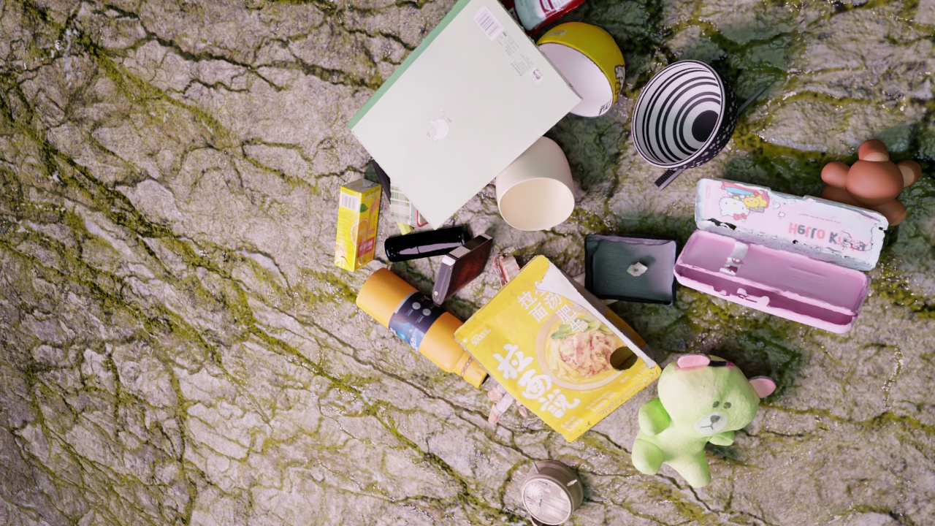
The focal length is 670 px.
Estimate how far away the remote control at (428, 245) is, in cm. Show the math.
Edge pixels: (385, 250), (471, 236)
Physical size across the view: about 13.4 cm
Size in pixels = sqrt((471 - 385)^2 + (250 - 236)^2) = 87 px
Distance from the camera = focal length * physical size / size in pixels = 670 * 13.4 / 87 = 103.2 cm
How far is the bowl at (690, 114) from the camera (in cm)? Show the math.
Edge pixels: (684, 60), (684, 168)
Physical size across the view: about 12.3 cm
Size in pixels = 168 - 60 = 108 px
Distance from the camera = focal length * physical size / size in pixels = 670 * 12.3 / 108 = 76.3 cm
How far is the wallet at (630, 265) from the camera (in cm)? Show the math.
Edge pixels: (585, 268), (674, 268)
Physical size across the view: about 11.3 cm
Size in pixels = 674 - 585 = 89 px
Distance from the camera = focal length * physical size / size in pixels = 670 * 11.3 / 89 = 85.1 cm
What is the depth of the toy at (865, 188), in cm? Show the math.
Edge pixels: (821, 173), (906, 209)
Physical size across the view: about 10.0 cm
Size in pixels = sqrt((906 - 821)^2 + (209 - 173)^2) = 92 px
Distance from the camera = focal length * physical size / size in pixels = 670 * 10.0 / 92 = 72.8 cm
